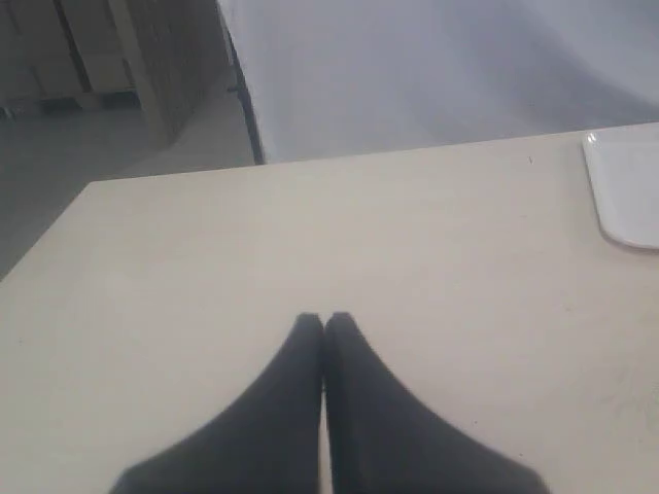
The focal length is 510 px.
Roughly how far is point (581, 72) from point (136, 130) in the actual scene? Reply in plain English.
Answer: Somewhere around 2454 millimeters.
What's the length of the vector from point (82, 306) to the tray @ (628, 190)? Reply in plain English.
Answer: About 531 millimeters, straight-line.
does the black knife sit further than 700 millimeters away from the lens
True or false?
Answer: No black knife in view, so I can't say.
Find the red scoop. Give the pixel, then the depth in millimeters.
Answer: I'd need a view that shows the red scoop, and this one doesn't.
